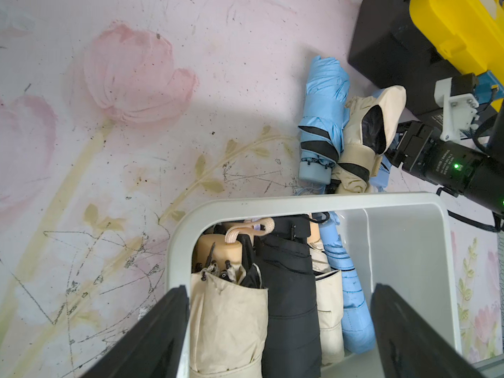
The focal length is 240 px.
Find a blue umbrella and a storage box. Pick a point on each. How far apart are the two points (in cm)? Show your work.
Blue umbrella: pixel (326, 113), depth ≈ 33.0 cm
Storage box: pixel (394, 228), depth ≈ 31.5 cm
Gap across the image ≈ 17.0 cm
Depth gap = 33.0 - 31.5 = 1.5 cm
Distance = √(gap across the image² + depth gap²) = √(17.0² + 1.5²) = 17.1 cm
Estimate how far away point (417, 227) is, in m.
0.29
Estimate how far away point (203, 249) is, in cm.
19.2
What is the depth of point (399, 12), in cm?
31.6
